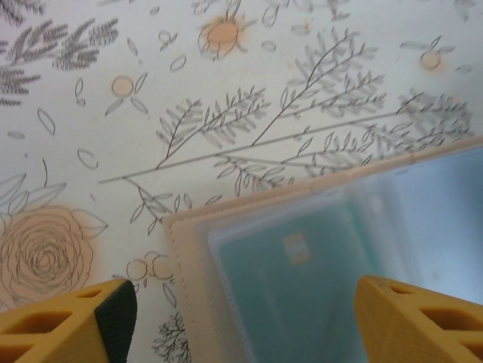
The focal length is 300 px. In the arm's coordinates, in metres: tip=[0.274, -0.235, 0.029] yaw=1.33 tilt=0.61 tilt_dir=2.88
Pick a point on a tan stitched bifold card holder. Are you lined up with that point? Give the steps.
Tan stitched bifold card holder: at (213, 336)
Spot straight below the gripper: (244, 281)
Offset right in the image ≈ -0.011 m
Offset up in the image ≈ -0.020 m
Image right, in the arm's axes = (cos(yaw), sin(yaw)) = (cos(1.33), sin(1.33)) = (0.238, 0.971)
Image up, in the arm's axes = (-sin(yaw), cos(yaw)) = (-0.971, 0.238)
Move = offset right · image right + offset up · image up = -0.011 · (0.238, 0.971) + (-0.020) · (-0.971, 0.238) = (0.017, -0.015) m
New position = tip + move = (0.274, -0.235) + (0.017, -0.015) = (0.291, -0.250) m
Length of the move = √(0.017² + (-0.015)²) = 0.023 m
Lined up (within 0.02 m)? 0.023 ≥ 0.02, so no
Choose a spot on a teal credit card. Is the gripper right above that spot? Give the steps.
Teal credit card: at (290, 274)
Spot straight below the gripper: (244, 281)
Offset right in the image ≈ 0.019 m
Offset up in the image ≈ 0.003 m
Image right, in the arm's axes = (cos(yaw), sin(yaw)) = (cos(1.33), sin(1.33)) = (0.238, 0.971)
Image up, in the arm's axes = (-sin(yaw), cos(yaw)) = (-0.971, 0.238)
Move = offset right · image right + offset up · image up = 0.019 · (0.238, 0.971) + 0.003 · (-0.971, 0.238) = (0.002, 0.019) m
New position = tip + move = (0.274, -0.235) + (0.002, 0.019) = (0.276, -0.216) m
Length of the move = √(0.002² + 0.019²) = 0.019 m
Lined up (within 0.02 m)? 0.019 < 0.02, so yes
